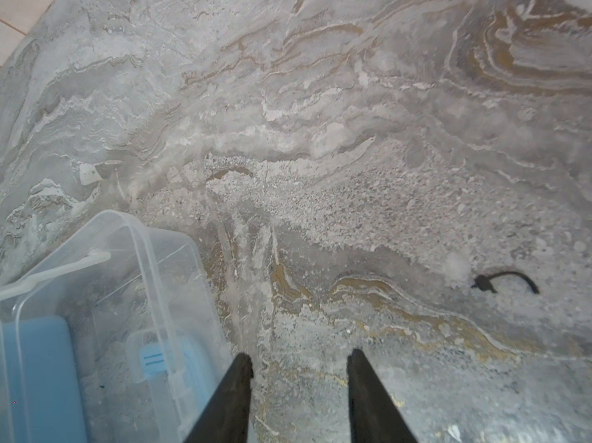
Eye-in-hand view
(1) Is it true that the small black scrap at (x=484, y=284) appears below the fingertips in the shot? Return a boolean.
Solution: False.
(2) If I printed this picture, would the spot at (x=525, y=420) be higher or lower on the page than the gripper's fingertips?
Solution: Lower.
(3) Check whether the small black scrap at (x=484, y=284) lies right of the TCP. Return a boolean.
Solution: True
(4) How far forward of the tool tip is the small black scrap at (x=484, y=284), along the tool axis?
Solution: ~33 millimetres.
